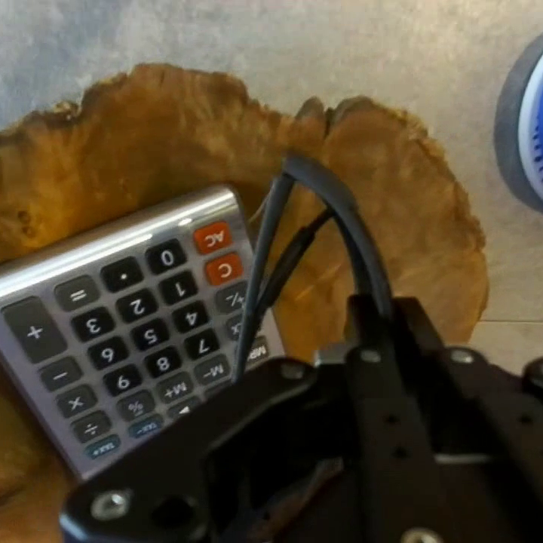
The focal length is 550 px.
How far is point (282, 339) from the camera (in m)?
0.257
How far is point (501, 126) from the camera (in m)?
0.256
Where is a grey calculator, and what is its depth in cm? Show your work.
Position in the image: (108, 314)
Edges: (18, 387), (248, 238)
Size in the image = sqrt((248 - 18)^2 + (387 - 238)^2) = 274 px
Real size: about 10.9 cm
Depth = focal length * real size / size in the image = 550 * 10.9 / 274 = 21.9 cm
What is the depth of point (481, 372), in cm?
12.2
